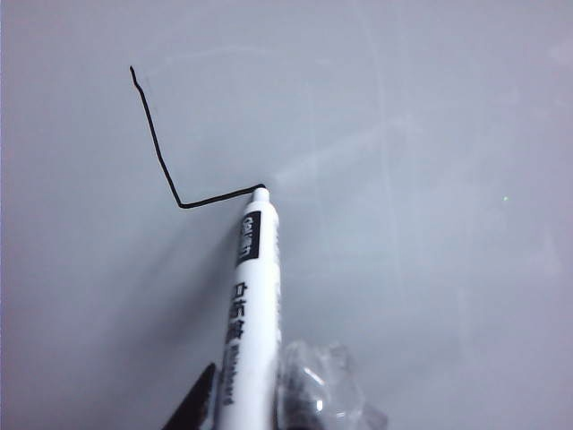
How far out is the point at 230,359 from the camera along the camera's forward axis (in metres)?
0.095

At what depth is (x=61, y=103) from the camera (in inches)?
6.69

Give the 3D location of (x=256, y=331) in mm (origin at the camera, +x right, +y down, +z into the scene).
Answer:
(-9, 29, 102)

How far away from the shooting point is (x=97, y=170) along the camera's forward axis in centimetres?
17.8

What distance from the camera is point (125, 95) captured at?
16.9 cm

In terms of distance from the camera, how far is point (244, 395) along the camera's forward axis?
3.34 inches

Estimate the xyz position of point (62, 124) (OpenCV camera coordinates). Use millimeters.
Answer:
(-97, -37, 173)

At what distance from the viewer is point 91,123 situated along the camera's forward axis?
0.563 ft

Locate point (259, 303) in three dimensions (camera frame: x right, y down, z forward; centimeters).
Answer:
(-0.9, 2.4, 11.1)

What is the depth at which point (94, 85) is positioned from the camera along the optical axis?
0.168 meters

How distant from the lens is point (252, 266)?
0.123 m

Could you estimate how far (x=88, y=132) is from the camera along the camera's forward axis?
173 millimetres
